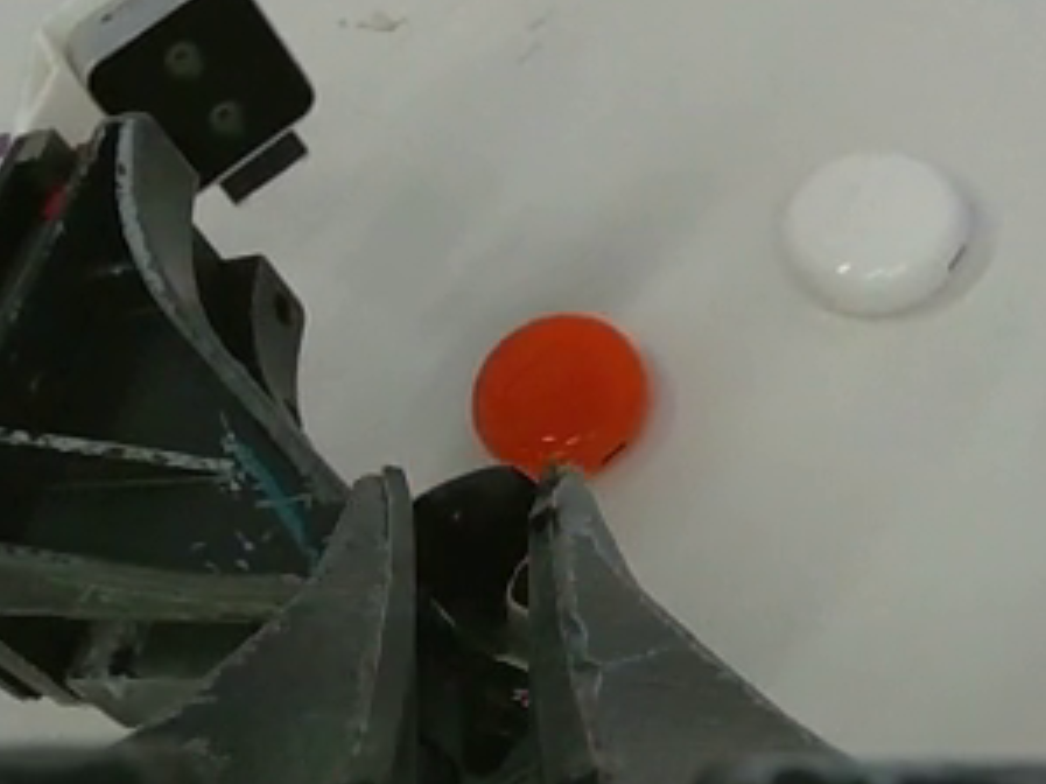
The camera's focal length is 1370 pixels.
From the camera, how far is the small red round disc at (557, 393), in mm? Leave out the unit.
367

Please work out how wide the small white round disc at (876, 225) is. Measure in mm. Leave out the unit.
47

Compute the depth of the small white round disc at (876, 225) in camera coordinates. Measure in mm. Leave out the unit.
359

